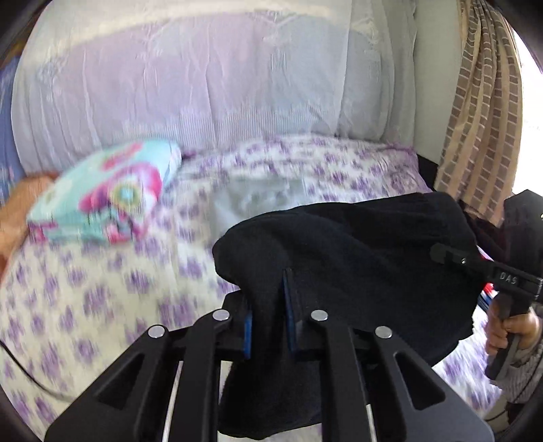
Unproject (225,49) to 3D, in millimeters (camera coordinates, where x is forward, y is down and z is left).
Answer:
(502, -580, 145)

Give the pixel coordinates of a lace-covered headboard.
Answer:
(203, 85)

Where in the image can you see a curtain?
[482, 112]

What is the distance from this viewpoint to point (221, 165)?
0.63 meters

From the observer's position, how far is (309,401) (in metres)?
0.07

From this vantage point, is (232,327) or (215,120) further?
(215,120)

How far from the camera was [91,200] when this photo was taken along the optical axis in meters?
0.32

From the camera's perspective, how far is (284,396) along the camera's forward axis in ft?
0.26

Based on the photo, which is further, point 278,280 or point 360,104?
point 360,104

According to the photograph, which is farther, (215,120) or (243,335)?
(215,120)

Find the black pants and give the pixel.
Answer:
(356, 258)

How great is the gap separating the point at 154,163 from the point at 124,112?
0.30 meters

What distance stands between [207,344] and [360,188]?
0.68 metres

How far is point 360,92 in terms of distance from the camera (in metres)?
0.62

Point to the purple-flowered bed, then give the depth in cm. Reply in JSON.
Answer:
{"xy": [101, 289], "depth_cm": 25.3}

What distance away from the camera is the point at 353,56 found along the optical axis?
0.55m

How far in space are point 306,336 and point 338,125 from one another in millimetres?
788

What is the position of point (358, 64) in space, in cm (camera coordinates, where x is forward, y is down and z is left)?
(56.3, -60.3, -33.8)

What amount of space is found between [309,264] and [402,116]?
3.236 feet

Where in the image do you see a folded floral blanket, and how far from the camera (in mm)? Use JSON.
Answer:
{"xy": [105, 200], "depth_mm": 322}

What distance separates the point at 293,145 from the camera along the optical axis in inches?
26.57

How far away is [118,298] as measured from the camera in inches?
9.78
